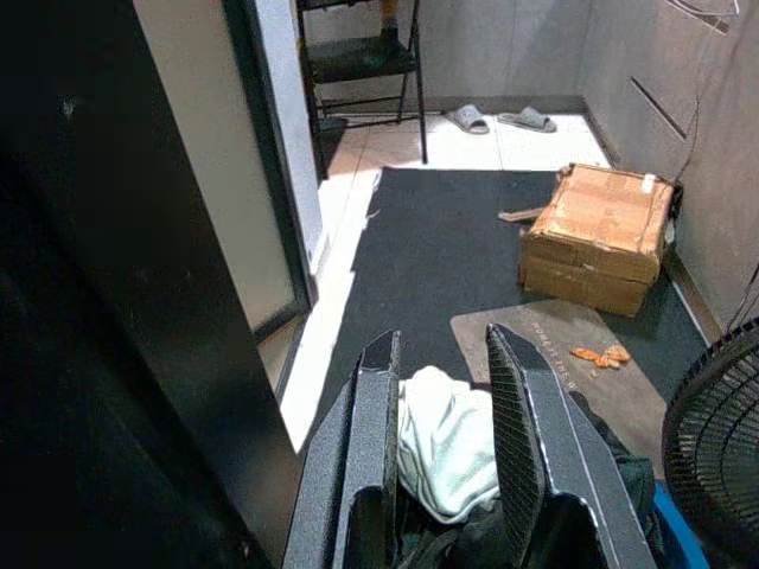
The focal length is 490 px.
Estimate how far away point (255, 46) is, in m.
0.859
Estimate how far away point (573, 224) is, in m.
1.139
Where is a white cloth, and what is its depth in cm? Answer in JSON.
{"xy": [445, 440], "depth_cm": 36.7}
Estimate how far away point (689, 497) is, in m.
0.478
